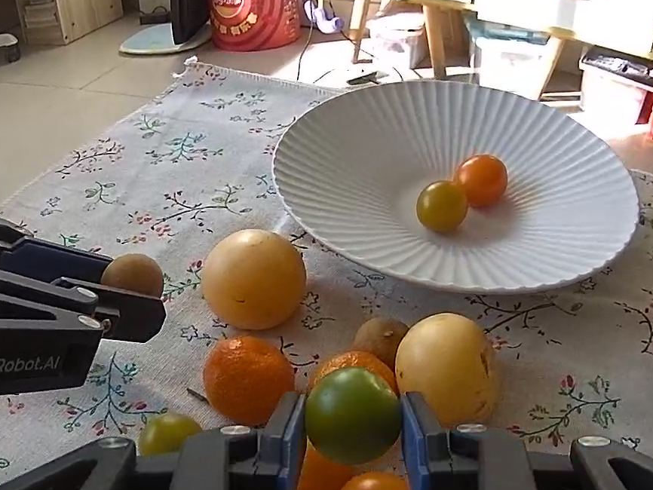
Hey, how wide's the green fruit at pixel (354, 414) (cm)? Tell me briefly.
Approximately 2.4 centimetres.

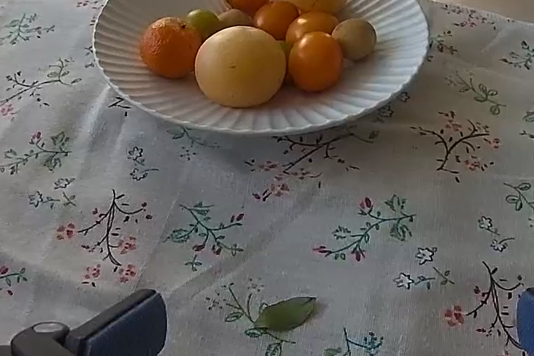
Hey, how wide's the fruit at pixel (258, 36) (cm)? Tell me briefly.
Approximately 5.0 centimetres.

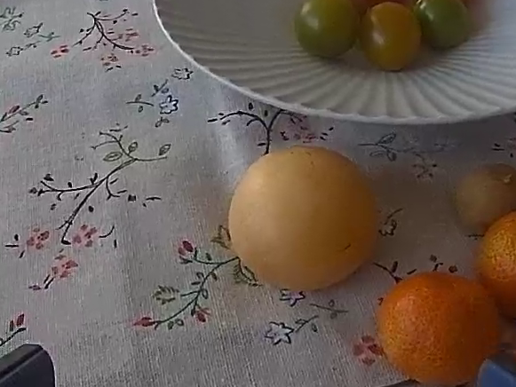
Hey, how wide's the large yellow-orange fruit at pixel (303, 228) (cm)? Tell me briefly.
Approximately 5.0 centimetres.

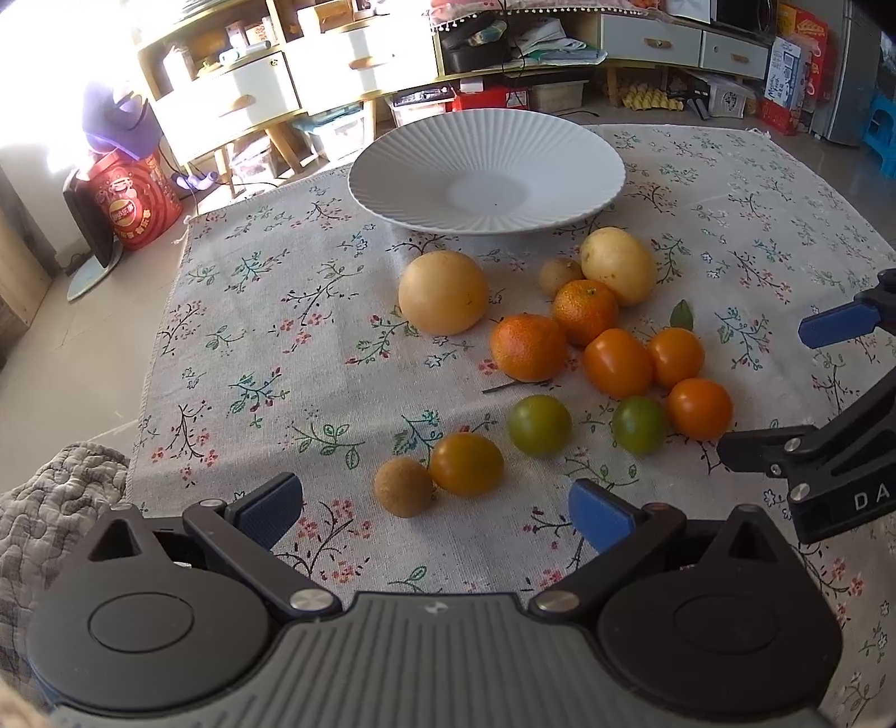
Hey, how wide's the fuzzy brown round fruit at pixel (404, 486) (cm)? Tell me briefly.
Approximately 2.5 centimetres.

